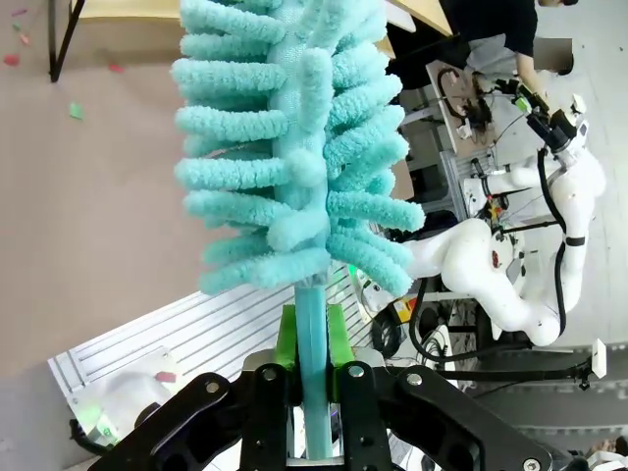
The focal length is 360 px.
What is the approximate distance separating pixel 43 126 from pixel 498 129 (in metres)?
3.012

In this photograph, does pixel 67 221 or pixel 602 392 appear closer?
pixel 67 221

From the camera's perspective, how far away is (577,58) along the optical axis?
2282mm

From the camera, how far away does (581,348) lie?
306.7 cm

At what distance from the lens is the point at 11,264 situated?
35.5 cm

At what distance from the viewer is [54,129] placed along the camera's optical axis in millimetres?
412

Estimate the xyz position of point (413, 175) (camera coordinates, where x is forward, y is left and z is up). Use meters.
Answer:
(2.678, -0.765, 0.510)

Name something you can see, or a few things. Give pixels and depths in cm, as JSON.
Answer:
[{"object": "teal duster", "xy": [295, 146], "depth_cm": 8.8}]

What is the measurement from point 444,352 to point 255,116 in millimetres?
1343

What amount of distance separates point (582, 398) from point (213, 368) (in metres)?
3.403

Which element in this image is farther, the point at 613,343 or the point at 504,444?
the point at 613,343

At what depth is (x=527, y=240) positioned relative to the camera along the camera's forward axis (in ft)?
9.051

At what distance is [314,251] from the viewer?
0.097 metres

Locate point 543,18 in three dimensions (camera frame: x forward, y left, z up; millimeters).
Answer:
(2333, -2099, 2052)

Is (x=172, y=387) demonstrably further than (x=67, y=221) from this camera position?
Yes

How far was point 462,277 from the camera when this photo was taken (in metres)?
0.840

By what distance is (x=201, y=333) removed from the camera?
0.712 m

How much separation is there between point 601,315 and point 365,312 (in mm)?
3400
